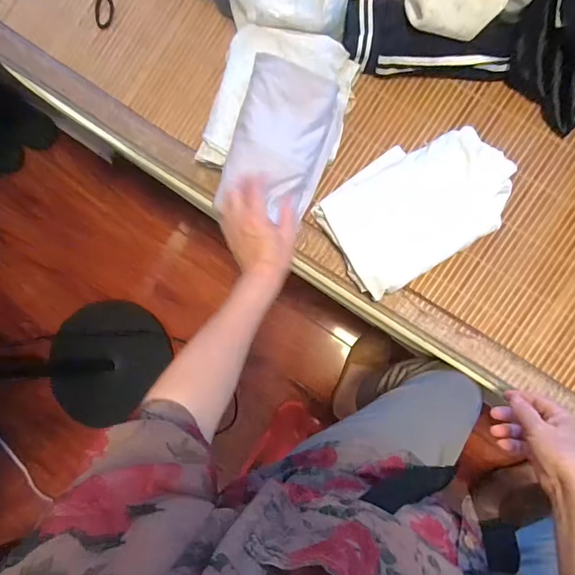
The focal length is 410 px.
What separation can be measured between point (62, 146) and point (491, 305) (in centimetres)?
119.9

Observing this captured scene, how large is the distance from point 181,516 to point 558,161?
663 mm

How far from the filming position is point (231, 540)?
0.694 feet

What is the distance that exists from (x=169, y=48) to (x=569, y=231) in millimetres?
664

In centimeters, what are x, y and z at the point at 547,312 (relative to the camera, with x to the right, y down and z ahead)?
(36.1, 3.8, 57.7)

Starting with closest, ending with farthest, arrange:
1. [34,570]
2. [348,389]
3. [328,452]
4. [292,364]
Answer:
[34,570] → [328,452] → [348,389] → [292,364]

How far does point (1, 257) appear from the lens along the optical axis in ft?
4.01

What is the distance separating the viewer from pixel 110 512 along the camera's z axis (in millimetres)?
215

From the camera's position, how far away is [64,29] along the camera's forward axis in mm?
712

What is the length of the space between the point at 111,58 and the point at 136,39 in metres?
0.05

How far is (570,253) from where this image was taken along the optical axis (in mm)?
589

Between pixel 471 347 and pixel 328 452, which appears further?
pixel 471 347

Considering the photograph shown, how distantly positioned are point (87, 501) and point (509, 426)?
490 millimetres

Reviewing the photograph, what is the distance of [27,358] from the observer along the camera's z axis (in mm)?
1000

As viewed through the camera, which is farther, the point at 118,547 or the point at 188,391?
the point at 188,391

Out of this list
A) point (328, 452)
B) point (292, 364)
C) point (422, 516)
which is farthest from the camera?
point (292, 364)

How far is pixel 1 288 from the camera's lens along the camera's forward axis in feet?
4.01

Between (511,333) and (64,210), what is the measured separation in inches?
47.10

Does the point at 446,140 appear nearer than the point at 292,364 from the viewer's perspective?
Yes

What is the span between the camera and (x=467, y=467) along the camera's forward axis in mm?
979

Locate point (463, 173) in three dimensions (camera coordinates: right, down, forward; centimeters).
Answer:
(23.4, -14.8, 57.0)

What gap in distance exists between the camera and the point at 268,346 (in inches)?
43.53

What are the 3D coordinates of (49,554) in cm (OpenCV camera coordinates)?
(-10.9, 12.2, 17.5)
